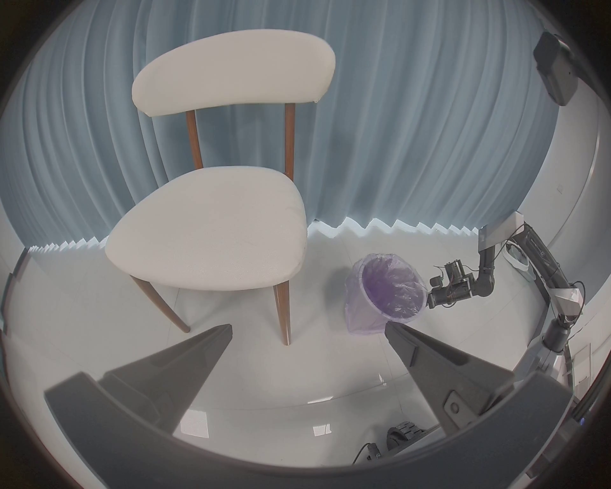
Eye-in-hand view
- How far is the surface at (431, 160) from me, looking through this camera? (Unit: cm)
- The camera depth at the surface at (431, 160) is 67.3 centimetres.
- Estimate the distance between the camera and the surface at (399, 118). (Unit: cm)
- The camera sees the surface at (399, 118) at a depth of 54.9 centimetres.
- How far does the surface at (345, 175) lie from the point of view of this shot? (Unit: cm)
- The distance from the camera to the surface at (345, 175) is 74.4 centimetres.
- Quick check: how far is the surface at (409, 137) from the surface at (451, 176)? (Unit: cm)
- The estimated distance from the surface at (451, 176) to the surface at (409, 137) is 40.2 centimetres.
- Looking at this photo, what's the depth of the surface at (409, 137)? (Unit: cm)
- The surface at (409, 137) lies at roughly 61.1 centimetres from the camera.
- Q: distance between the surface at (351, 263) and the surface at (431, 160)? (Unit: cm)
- As the crow flies, the surface at (351, 263) to the surface at (431, 160) is 69.8 centimetres.
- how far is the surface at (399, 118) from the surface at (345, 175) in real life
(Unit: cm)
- The surface at (345, 175) and the surface at (399, 118) are 36.9 centimetres apart.
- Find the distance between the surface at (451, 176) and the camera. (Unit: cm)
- The distance between the lens and the surface at (451, 176) is 72.9 centimetres.
